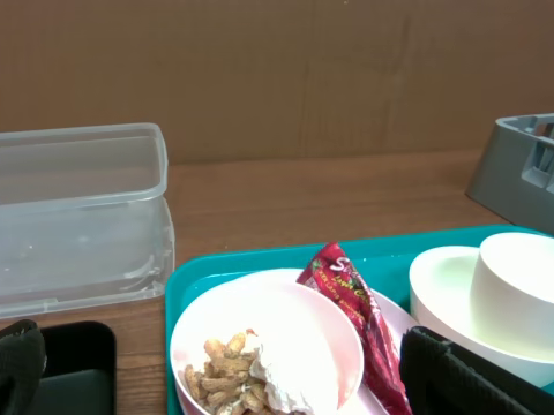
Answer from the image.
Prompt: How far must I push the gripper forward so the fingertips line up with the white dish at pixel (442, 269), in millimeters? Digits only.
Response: 194

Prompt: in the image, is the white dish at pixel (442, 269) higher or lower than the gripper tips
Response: higher

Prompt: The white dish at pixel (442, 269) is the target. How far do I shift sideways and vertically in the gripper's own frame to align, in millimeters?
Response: right: 187 and down: 115

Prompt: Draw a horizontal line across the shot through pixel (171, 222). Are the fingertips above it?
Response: no

